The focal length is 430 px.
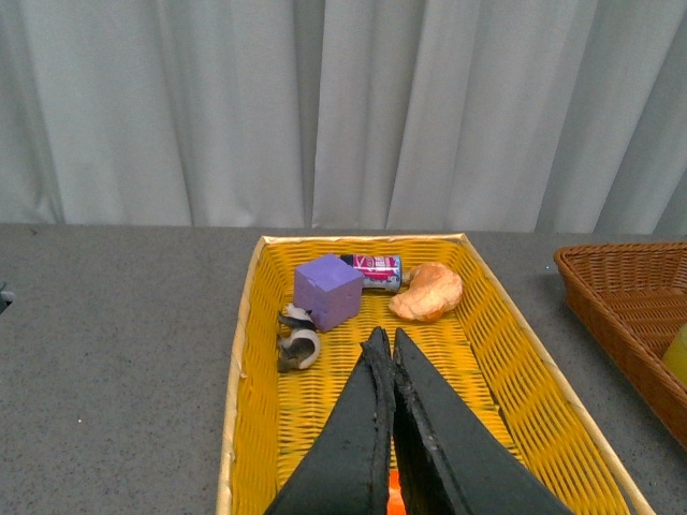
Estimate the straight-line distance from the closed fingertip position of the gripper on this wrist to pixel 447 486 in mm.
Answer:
44

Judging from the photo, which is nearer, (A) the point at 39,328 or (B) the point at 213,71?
(A) the point at 39,328

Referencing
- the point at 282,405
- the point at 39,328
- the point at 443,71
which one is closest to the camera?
the point at 282,405

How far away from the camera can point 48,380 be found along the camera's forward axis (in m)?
0.426

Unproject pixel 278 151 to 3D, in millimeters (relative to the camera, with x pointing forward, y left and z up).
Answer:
(637, 96, 167)

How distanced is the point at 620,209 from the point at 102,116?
0.855m

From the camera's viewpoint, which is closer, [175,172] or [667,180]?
[175,172]

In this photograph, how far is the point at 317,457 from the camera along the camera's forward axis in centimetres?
6.2

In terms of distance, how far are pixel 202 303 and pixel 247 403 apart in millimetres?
226

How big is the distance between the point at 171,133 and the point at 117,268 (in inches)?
8.21

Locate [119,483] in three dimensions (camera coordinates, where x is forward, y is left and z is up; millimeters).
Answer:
(343, 181, -178)

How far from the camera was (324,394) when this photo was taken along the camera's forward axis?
422mm

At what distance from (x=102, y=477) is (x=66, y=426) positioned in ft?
0.236

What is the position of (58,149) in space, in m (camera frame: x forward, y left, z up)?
(0.620, 0.416, 0.167)

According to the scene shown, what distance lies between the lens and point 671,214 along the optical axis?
76.4 cm

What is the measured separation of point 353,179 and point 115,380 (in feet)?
1.390

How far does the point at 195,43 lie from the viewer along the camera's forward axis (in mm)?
569

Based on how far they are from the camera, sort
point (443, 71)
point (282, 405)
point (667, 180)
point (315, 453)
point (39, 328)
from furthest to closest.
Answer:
point (667, 180) → point (443, 71) → point (39, 328) → point (282, 405) → point (315, 453)

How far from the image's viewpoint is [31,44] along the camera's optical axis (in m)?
0.545

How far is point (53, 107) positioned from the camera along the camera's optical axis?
588mm

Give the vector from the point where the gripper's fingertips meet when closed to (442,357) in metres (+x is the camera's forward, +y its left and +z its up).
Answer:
(0.370, -0.099, -0.085)

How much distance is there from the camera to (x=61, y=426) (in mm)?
384

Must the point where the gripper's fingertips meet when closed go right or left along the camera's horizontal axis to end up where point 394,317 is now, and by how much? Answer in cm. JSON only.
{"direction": "right", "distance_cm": 5.3}

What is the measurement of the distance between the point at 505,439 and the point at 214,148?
54.7 cm

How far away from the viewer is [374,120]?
630 mm

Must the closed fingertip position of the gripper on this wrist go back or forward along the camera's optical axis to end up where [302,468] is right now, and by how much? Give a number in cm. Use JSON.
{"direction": "back", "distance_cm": 4.1}

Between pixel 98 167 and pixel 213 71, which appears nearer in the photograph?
pixel 213 71
